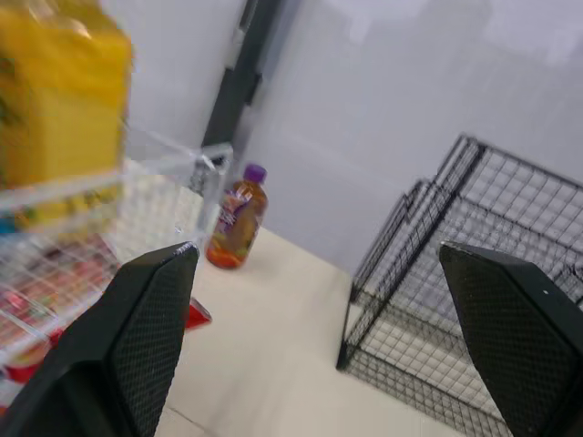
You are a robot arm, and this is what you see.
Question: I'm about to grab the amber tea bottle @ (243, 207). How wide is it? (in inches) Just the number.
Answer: 2.1

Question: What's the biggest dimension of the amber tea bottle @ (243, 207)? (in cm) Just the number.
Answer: 15.1

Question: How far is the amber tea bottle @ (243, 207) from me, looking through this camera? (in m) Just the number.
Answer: 0.461

